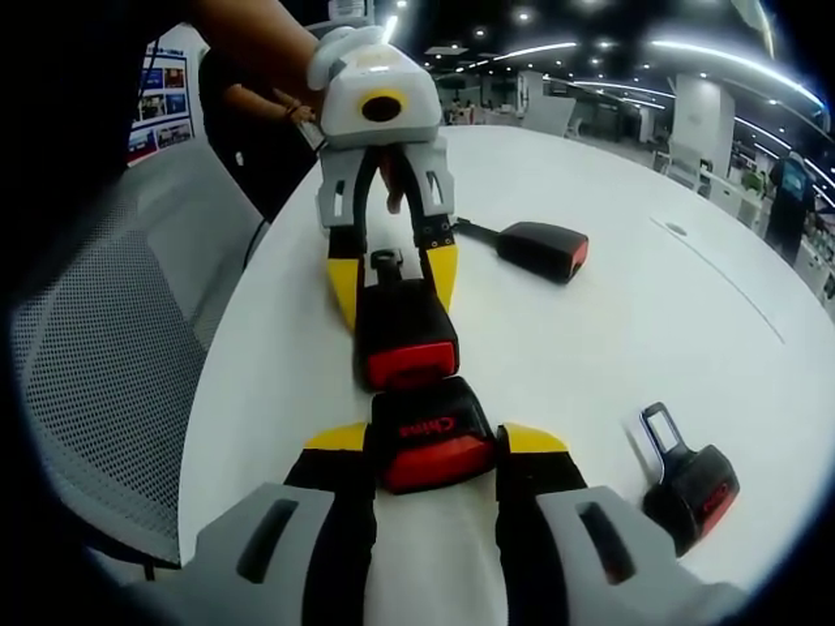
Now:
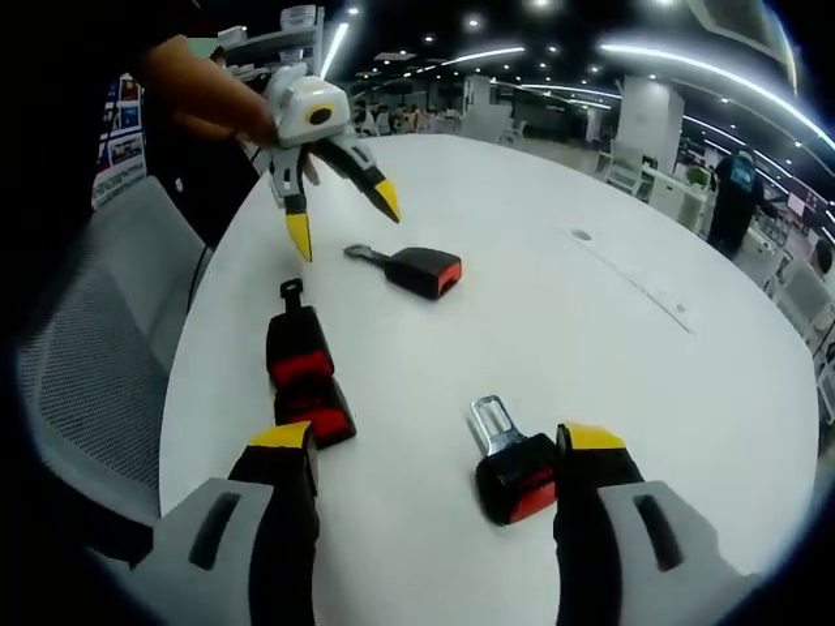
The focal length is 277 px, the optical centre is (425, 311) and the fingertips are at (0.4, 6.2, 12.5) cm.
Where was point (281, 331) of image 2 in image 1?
[376, 312]
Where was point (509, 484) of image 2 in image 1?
[695, 508]
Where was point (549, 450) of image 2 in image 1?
[723, 464]
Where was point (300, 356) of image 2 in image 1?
[411, 347]
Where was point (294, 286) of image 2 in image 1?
[386, 256]
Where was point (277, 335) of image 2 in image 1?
[371, 317]
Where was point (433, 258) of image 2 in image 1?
[558, 235]
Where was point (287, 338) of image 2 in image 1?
[388, 322]
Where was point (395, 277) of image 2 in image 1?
[510, 254]
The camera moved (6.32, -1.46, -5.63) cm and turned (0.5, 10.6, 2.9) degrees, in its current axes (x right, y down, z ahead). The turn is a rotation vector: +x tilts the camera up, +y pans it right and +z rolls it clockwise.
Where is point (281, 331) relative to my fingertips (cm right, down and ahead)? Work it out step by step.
In image 1: (376, 312)
Lens distortion: too large to triangulate
Depth by eye ~ 21.0 cm
Right of the camera ~ -12.1 cm
Down from the camera ~ 1.7 cm
From the fingertips = (right, down, depth) - fingertips = (-12.1, 1.7, 21.0) - (0.4, 6.2, 12.5) = (-12.5, -4.5, 8.5) cm
If I closed now, would that point be between the fingertips? no
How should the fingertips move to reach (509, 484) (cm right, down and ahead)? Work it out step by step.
In image 1: (695, 508)
Lens distortion: too large to triangulate
Depth by eye ~ 12.3 cm
Right of the camera ~ 4.5 cm
Down from the camera ~ 9.3 cm
From the fingertips = (right, down, depth) - fingertips = (4.5, 9.3, 12.3) - (0.4, 6.2, 12.5) = (4.1, 3.1, -0.2) cm
If I closed now, would that point be between the fingertips? no
